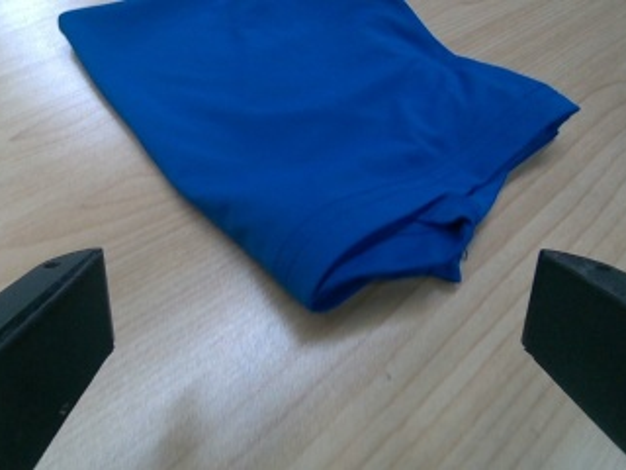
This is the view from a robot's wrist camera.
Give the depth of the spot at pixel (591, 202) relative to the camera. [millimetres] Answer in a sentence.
The spot at pixel (591, 202) sits 197 millimetres from the camera.
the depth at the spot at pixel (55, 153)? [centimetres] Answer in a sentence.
The camera is separated from the spot at pixel (55, 153) by 18.1 centimetres.
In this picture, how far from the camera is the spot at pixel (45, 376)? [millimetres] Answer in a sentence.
The z-distance from the camera to the spot at pixel (45, 376) is 62 millimetres.
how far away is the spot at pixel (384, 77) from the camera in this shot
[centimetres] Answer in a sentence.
The spot at pixel (384, 77) lies at roughly 21.9 centimetres from the camera.
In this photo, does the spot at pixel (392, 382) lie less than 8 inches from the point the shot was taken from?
Yes.
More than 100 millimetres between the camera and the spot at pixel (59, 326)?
No.
